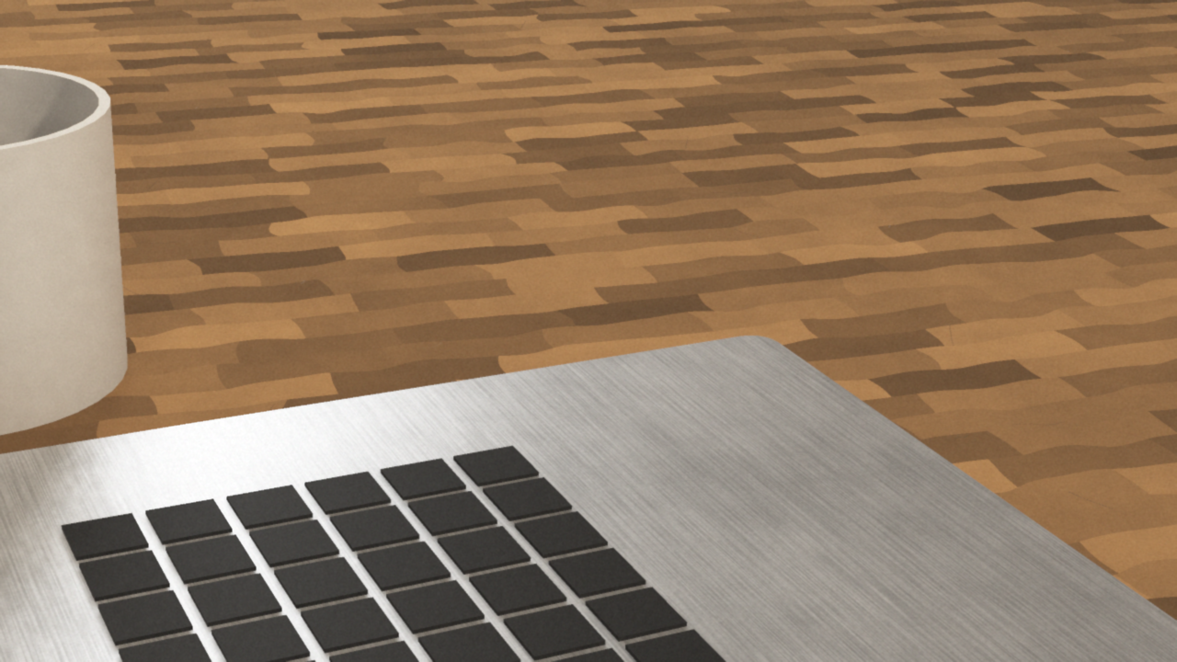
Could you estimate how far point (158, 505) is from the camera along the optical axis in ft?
1.462

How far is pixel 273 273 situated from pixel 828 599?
0.269 metres

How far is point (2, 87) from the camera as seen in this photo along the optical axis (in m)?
0.554

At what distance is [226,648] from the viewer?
387 millimetres

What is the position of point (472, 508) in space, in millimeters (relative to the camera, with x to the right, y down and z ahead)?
(-27, 41, 446)

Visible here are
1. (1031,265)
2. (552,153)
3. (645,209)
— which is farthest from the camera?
(552,153)

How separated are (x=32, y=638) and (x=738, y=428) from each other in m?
0.188

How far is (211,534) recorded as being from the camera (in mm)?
432

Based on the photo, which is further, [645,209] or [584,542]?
[645,209]

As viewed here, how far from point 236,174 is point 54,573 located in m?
0.323

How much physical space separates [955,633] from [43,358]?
25.0cm

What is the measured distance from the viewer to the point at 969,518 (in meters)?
0.452

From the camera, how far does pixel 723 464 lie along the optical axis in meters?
0.474

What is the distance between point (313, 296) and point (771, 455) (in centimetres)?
18.6

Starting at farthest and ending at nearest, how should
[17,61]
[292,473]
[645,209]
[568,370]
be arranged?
[17,61]
[645,209]
[568,370]
[292,473]

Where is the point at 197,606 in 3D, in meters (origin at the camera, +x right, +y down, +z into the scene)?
(-0.082, 0.058, 0.403)

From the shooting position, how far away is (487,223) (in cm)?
67.4

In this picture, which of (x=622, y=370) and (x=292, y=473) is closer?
(x=292, y=473)

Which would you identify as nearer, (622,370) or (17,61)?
(622,370)

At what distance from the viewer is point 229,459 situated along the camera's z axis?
46.9 cm

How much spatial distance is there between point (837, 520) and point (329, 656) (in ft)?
0.422

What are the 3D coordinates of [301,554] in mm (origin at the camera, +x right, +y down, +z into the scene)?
(-63, 49, 424)

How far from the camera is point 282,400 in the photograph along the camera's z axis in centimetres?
53.1
